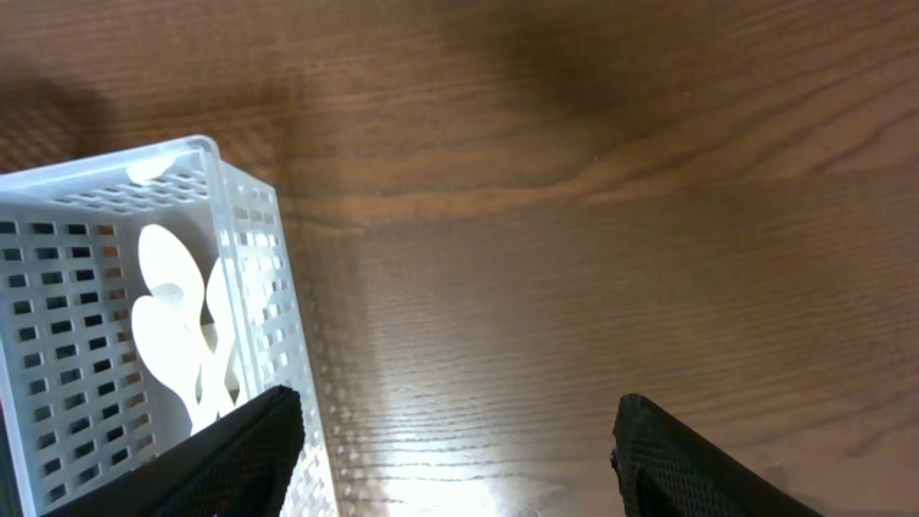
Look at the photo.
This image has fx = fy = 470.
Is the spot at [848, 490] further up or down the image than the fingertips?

Down

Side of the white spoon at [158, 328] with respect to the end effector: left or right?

left

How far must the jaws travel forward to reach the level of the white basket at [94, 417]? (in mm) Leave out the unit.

125

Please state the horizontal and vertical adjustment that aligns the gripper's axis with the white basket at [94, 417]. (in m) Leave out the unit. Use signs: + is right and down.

[-0.204, 0.118]

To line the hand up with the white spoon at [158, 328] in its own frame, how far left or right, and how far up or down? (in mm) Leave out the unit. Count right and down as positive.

[-187, 90]

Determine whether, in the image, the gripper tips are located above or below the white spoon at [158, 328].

Below

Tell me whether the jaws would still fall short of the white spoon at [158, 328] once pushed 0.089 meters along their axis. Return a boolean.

True

